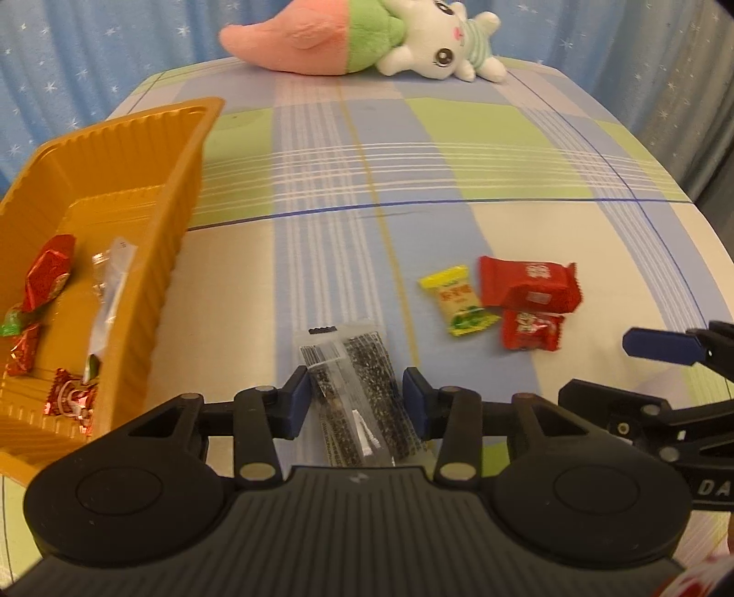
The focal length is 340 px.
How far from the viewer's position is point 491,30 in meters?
0.362

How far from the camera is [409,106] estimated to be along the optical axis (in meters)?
0.335

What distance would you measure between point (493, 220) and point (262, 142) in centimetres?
21.7

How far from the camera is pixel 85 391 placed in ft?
0.471

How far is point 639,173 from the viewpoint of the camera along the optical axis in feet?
0.991

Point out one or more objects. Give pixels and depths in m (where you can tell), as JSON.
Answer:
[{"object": "clear sesame-stick packet", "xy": [355, 391]}, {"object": "orange tray", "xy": [152, 256], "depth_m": 0.139}, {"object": "bed", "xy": [504, 220], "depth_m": 0.243}]

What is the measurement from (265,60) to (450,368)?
1.416ft

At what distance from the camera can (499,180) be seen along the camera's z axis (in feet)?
0.882

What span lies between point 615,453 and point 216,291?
21.4cm

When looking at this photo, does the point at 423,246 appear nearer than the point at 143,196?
Yes

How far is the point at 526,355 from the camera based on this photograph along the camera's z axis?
0.602ft

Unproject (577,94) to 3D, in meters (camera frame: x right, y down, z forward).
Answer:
(0.376, -0.337, 0.423)

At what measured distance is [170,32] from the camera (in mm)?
421

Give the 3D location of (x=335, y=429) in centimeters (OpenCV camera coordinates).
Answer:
(-0.9, 5.9, 13.8)

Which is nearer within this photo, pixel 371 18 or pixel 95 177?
pixel 95 177

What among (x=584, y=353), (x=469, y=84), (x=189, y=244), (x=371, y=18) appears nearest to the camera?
(x=584, y=353)

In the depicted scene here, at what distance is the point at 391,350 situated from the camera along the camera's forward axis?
7.32 inches

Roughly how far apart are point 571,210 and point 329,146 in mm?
225
